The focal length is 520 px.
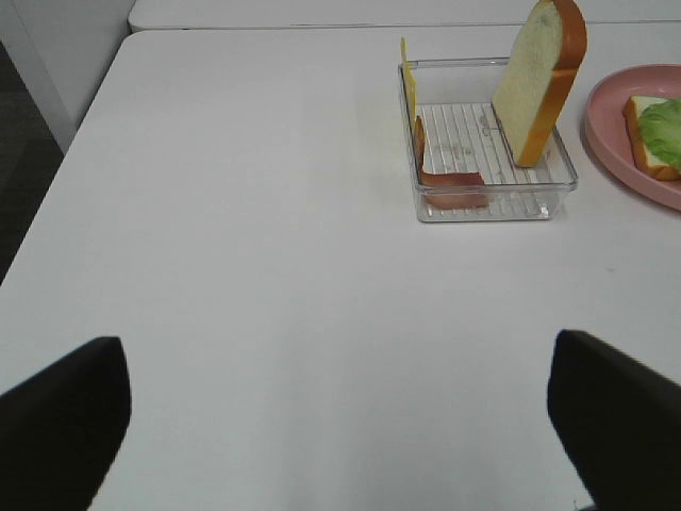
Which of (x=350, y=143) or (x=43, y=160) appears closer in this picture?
(x=350, y=143)

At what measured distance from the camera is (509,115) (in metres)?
0.53

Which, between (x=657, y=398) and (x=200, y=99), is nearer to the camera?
(x=657, y=398)

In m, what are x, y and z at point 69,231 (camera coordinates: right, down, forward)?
(-0.236, 0.000, 0.464)

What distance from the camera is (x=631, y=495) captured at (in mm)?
93

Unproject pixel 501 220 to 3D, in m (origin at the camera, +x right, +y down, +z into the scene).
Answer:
(0.145, -0.010, 0.469)

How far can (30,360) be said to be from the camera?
0.38m

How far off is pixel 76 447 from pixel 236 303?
1.042 feet

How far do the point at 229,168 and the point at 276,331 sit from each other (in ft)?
0.63

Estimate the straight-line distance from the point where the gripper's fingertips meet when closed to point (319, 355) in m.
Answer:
0.27

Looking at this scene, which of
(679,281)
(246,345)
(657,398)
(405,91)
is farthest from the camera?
(405,91)

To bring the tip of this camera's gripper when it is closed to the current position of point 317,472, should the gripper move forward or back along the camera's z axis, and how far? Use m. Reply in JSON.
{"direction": "forward", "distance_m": 0.211}

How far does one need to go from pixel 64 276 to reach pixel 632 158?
52.5cm

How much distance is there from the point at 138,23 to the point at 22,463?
0.71 m

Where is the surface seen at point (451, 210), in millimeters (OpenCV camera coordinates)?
(101, -19, 467)

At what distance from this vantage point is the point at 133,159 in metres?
0.52

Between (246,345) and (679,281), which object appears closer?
(246,345)

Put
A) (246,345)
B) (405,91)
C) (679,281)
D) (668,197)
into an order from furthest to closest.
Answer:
(405,91) → (668,197) → (679,281) → (246,345)

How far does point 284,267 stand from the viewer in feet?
1.43

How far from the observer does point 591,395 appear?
0.10 m

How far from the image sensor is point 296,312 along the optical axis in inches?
16.07

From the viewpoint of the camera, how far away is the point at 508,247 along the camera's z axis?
45.0 centimetres

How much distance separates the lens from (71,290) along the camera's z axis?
42.4cm

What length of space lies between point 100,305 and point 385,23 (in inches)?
19.40

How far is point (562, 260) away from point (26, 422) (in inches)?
16.81

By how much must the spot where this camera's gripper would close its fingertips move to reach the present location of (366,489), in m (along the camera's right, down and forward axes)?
(0.017, 0.126, 0.204)

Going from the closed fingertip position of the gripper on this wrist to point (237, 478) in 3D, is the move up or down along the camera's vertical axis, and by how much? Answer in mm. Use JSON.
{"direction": "down", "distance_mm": 122}
